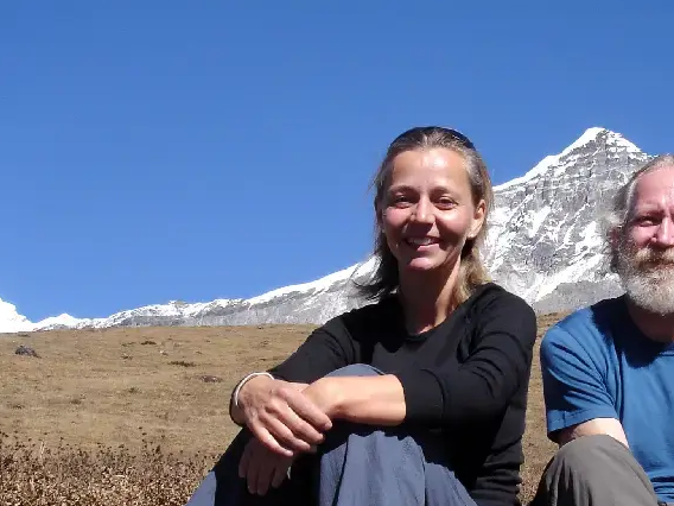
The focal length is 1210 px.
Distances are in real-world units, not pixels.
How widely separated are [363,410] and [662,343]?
1.45m

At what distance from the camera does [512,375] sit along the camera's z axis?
12.3 feet

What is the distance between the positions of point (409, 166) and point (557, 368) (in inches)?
34.1

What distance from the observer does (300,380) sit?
3.93 metres

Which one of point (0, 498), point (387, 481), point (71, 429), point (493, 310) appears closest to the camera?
point (387, 481)

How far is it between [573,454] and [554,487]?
0.16 meters

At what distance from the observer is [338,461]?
3.41m

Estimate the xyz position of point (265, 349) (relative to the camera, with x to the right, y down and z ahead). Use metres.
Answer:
(-2.03, 2.78, 35.05)

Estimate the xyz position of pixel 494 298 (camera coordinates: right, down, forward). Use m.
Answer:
(0.53, 0.15, 4.06)

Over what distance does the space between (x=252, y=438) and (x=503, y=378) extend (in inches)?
31.2

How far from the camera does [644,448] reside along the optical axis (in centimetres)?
410

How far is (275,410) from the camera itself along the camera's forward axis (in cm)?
340

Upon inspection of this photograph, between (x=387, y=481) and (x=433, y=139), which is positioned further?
(x=433, y=139)

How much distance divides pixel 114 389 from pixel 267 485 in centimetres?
2282

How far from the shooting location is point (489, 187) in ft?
14.2

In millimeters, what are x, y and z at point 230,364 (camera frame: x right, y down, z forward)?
(-2724, 2887, 31806)

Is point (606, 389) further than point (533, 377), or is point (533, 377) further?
point (533, 377)

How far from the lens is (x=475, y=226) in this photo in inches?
172

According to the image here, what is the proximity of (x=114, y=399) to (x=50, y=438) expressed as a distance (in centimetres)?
624

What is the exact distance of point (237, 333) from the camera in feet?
130

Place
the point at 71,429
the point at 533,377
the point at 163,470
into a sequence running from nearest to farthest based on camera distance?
the point at 163,470 → the point at 71,429 → the point at 533,377

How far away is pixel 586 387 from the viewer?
4.09m
